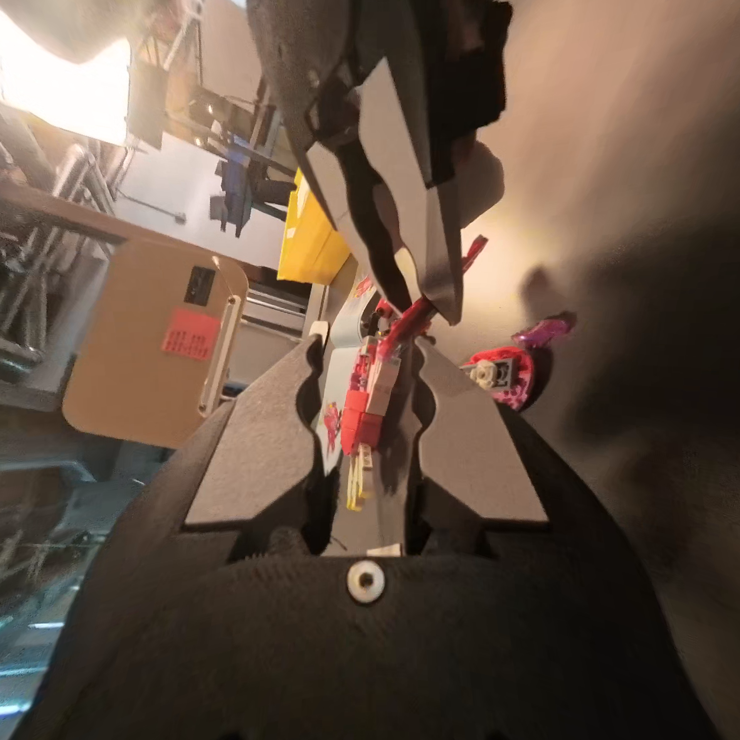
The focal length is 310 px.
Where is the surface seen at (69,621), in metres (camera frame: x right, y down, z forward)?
(-0.047, 0.040, 0.049)

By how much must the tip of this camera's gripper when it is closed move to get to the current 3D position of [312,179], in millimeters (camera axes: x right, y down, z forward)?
(-30, -86, 12)

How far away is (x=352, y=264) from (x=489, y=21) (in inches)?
16.26

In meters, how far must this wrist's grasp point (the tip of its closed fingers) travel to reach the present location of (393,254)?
0.052

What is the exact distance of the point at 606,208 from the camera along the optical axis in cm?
14.0

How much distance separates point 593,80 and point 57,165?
176.32 inches

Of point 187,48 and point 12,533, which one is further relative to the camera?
point 187,48

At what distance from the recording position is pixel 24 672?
12.962 feet

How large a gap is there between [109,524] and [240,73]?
6839 mm

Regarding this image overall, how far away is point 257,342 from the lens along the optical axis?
432.3 centimetres

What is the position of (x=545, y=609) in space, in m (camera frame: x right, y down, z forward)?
(0.027, 0.036, 0.047)

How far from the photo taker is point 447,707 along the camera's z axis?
3.9cm

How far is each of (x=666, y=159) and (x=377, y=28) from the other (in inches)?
4.71

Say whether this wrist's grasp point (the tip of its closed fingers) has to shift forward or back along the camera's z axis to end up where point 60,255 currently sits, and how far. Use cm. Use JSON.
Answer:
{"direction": "forward", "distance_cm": 314.2}

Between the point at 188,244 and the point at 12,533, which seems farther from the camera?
the point at 12,533

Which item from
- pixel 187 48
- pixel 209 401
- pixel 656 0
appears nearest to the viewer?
pixel 656 0

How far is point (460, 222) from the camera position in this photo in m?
0.137

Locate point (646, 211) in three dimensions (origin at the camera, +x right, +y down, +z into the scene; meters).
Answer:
(0.111, -0.064, 0.125)

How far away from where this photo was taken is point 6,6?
0.238 ft

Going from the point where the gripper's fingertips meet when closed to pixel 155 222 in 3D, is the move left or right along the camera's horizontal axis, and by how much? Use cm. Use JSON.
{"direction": "left", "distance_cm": 314.3}

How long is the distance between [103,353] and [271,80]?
1.861ft

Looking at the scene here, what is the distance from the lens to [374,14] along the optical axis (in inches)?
3.75

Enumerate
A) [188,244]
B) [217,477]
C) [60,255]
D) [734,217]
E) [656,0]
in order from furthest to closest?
[60,255]
[188,244]
[656,0]
[734,217]
[217,477]

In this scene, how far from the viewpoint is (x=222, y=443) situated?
0.261 feet

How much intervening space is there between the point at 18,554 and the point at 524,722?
21.118 ft

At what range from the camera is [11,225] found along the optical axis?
2.605 metres

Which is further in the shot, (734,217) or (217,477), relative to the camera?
(734,217)
